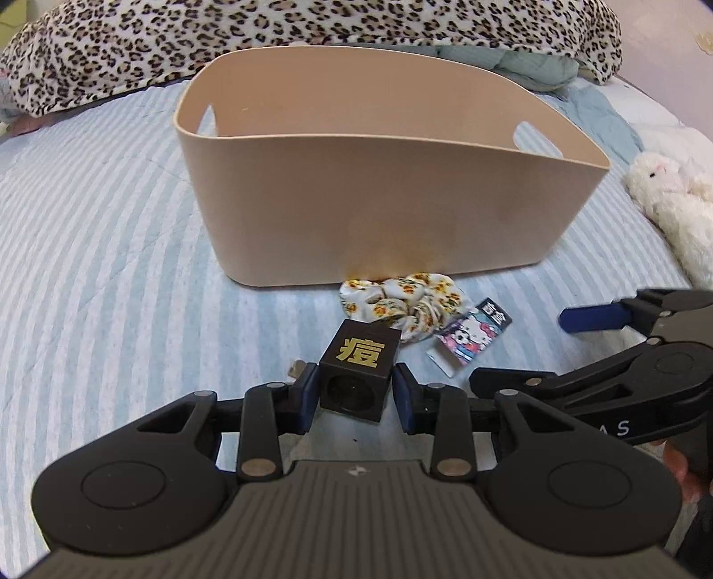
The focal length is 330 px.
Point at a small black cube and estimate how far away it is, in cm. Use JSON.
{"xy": [356, 369], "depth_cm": 14.0}
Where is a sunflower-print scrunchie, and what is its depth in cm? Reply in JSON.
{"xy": [401, 303], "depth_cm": 19.6}
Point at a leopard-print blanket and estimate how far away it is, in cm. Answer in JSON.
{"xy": [267, 31], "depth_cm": 40.8}
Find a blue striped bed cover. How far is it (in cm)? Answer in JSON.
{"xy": [111, 267], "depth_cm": 20.4}
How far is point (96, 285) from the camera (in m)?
0.19
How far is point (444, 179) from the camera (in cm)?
15.3
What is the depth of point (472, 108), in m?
0.31
